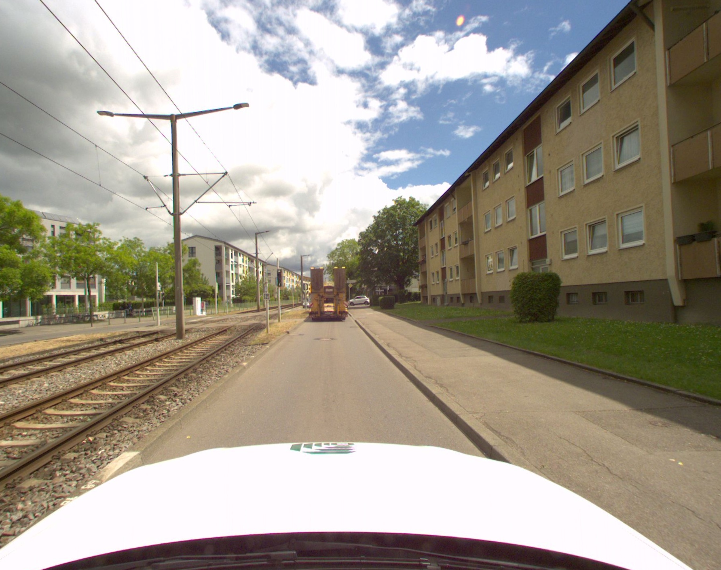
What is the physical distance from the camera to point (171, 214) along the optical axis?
16291mm

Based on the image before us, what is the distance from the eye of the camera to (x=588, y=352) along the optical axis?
8.71 meters

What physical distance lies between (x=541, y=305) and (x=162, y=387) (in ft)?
40.7

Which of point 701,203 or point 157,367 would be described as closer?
point 157,367

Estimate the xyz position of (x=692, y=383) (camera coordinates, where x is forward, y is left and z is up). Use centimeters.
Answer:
(583, -443, -132)

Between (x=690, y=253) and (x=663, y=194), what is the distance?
2103 millimetres

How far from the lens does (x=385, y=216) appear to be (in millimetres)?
53693

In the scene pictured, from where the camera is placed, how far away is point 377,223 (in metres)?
51.5

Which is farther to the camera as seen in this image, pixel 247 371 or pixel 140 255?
pixel 140 255

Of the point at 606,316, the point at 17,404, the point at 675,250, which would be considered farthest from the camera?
the point at 606,316

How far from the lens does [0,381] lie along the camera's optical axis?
328 inches

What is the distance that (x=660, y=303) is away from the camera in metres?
13.3

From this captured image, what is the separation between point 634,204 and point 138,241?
40134 millimetres

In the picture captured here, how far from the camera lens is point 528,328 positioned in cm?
1319

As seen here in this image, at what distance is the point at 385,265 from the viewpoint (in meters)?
48.7

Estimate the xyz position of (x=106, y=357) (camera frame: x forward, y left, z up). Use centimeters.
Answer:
(1154, 809, -225)

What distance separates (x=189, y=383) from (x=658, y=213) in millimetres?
14283

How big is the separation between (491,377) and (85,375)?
897cm

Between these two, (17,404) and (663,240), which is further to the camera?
(663,240)

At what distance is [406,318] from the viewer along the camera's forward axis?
2348cm

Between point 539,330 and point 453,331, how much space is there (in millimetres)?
2720

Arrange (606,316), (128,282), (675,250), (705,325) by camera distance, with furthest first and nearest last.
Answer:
1. (128,282)
2. (606,316)
3. (675,250)
4. (705,325)

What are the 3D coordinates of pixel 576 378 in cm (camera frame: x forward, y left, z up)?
(657, -333, -145)
